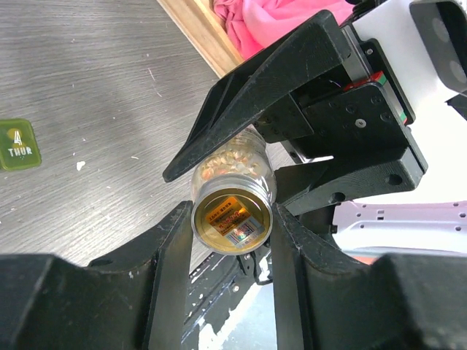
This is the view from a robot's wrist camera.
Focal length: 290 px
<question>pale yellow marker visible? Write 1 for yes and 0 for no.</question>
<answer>0</answer>
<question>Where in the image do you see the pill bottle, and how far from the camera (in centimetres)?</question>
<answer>(233,172), 14.6 cm</answer>
